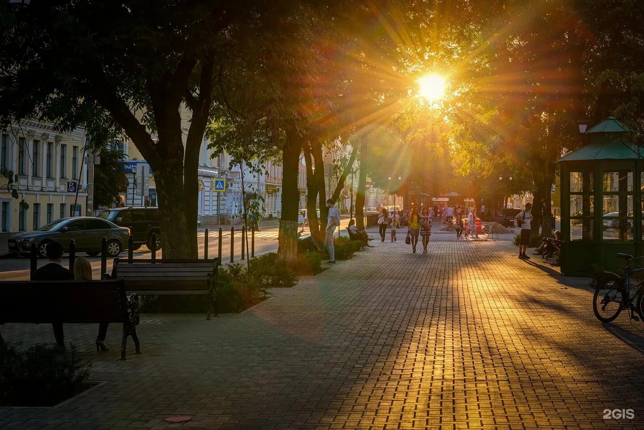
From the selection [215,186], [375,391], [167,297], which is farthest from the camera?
[215,186]

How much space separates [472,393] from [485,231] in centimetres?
4803

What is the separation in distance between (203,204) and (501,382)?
6586 cm

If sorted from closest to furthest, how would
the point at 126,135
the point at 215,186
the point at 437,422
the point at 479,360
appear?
the point at 437,422 < the point at 479,360 < the point at 126,135 < the point at 215,186

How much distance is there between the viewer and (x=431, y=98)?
108ft

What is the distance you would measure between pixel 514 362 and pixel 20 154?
19.0 feet

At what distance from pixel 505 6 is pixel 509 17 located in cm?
69

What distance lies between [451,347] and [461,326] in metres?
1.95

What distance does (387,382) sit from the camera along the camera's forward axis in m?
7.81

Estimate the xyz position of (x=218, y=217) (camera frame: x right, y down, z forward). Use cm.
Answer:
(-763, 20, 6022)

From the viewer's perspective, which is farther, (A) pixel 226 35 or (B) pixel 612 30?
(B) pixel 612 30

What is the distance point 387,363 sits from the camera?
8.84 m

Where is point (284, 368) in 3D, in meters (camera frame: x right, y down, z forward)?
(-0.39, 1.61, 8.49)

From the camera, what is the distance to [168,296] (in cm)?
1330

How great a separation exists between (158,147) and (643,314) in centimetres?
782

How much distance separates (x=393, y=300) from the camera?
50.0 feet

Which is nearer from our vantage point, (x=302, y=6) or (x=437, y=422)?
(x=437, y=422)

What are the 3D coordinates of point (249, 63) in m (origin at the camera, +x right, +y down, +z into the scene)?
(-1.23, -2.56, 13.76)

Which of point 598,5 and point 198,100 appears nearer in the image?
point 198,100

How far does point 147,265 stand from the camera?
11.9 m

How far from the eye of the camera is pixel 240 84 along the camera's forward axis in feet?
55.9

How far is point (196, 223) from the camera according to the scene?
14133mm

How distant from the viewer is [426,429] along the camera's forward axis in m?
6.09
